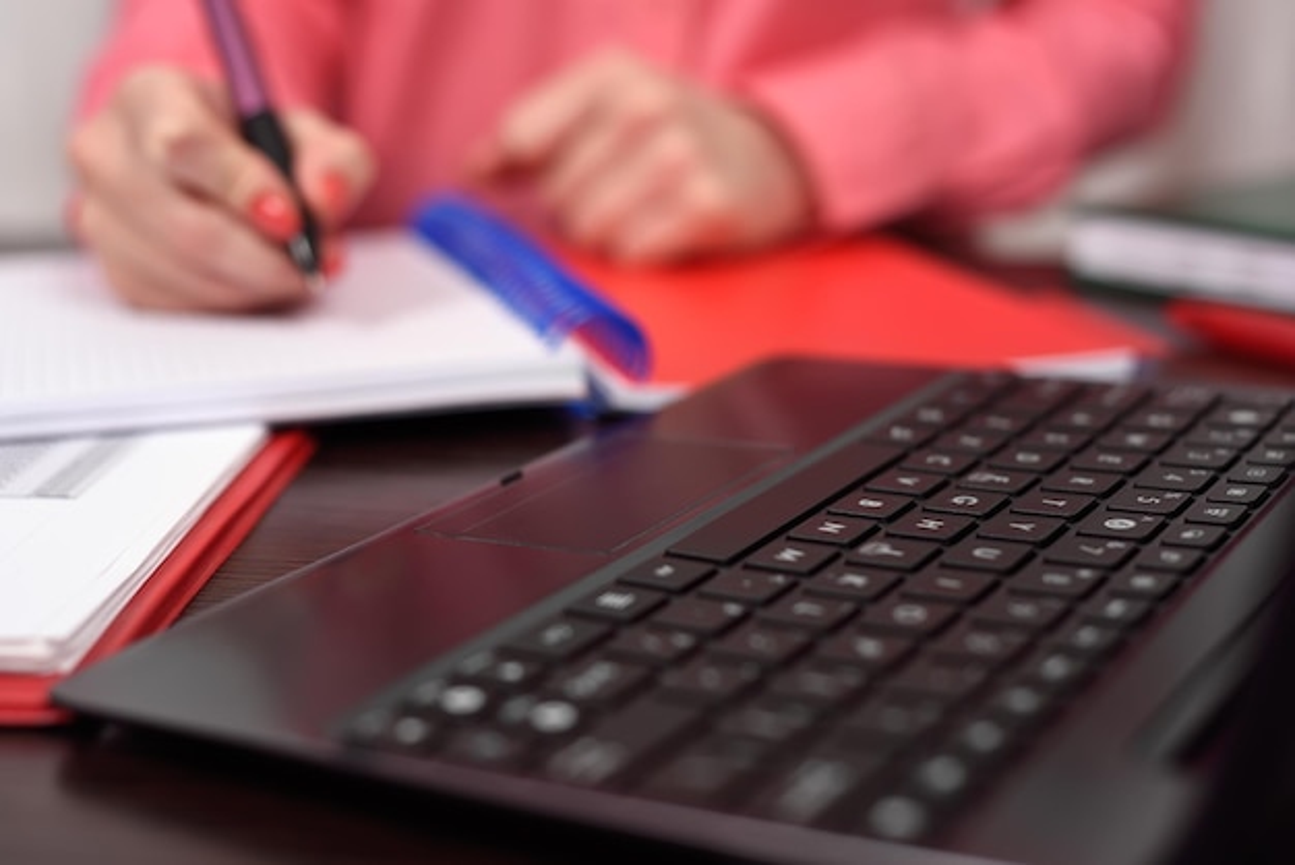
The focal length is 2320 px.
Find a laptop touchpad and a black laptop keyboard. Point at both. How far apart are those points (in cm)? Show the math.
Laptop touchpad: pixel (609, 493), depth ≈ 56.3 cm
Black laptop keyboard: pixel (865, 615), depth ≈ 47.3 cm
Difference in the image plane ≈ 5.8 cm
Depth difference = 56.3 - 47.3 = 9.0 cm
Distance = √(difference in the image plane² + depth difference²) = √(5.8² + 9.0²) = 10.7 cm
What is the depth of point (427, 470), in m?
0.646
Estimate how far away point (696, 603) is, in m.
0.481
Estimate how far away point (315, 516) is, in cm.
60.4
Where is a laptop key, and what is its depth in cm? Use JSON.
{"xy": [619, 741], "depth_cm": 43.4}
